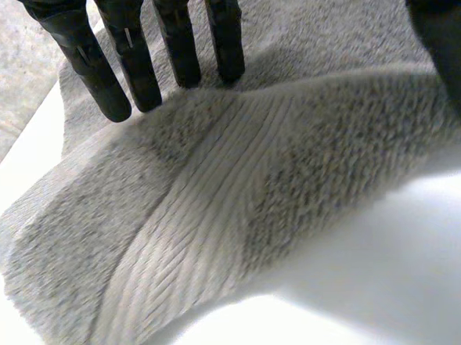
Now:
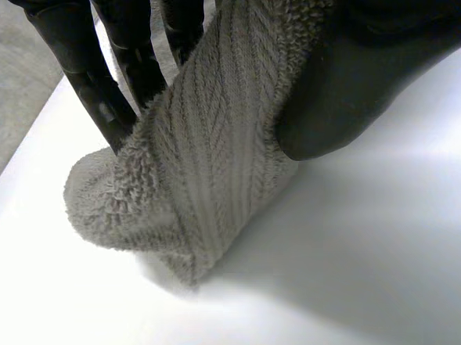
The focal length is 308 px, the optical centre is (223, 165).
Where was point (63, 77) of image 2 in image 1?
[29, 123]
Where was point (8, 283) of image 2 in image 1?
out of view
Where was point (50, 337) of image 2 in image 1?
out of view
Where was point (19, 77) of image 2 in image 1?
out of view
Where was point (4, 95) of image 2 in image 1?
out of view
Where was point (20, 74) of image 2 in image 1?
out of view
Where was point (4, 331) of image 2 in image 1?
out of view
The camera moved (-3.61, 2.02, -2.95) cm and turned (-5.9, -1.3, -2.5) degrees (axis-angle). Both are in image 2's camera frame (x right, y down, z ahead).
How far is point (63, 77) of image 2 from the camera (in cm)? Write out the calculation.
Match in image 1: (29, 123)
Lens distortion: small
With the camera's turn undone = (29, 123) rotated by (5.9, 1.3, 2.5) degrees = (37, 83)
Parallax in x = 37 − 63 = -26 px
Pixels from centre = 37 − 223 = -186 px
Depth = (focal length × move right − pixels from centre × move ahead) ÷ parallax = (308 × (-3.61) − (-186) × (-2.95)) ÷ (-26) = (-1111.88 − 548.7) ÷ (-26) = -1660.58 ÷ (-26) = 63.9 cm
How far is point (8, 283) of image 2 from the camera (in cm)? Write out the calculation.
Match in image 1: out of view, so can't triangulate
Depth by eye ≈ 35.0 cm
